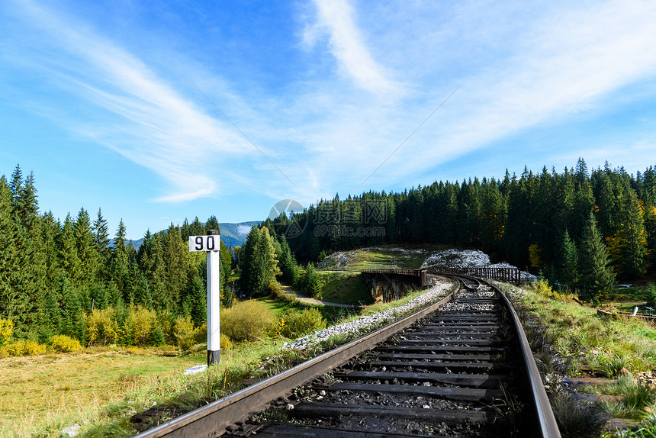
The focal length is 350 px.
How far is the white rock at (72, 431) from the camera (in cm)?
296.9
